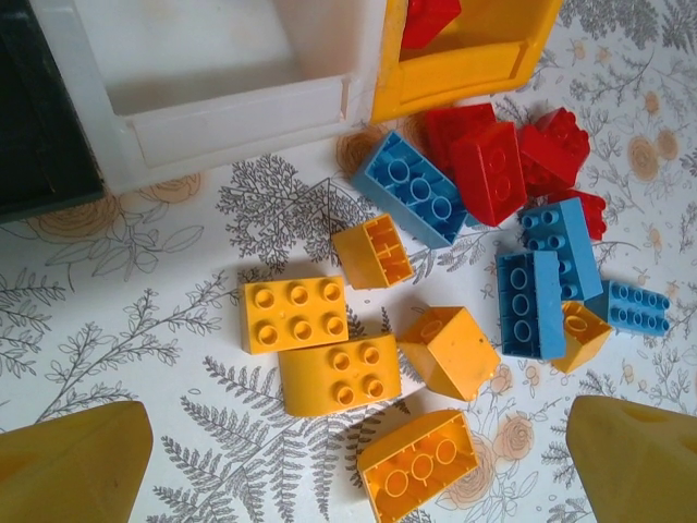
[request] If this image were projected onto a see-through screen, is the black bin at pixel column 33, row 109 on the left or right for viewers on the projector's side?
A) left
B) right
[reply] A) left
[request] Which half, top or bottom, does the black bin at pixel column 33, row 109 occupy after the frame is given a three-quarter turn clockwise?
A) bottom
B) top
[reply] A) bottom
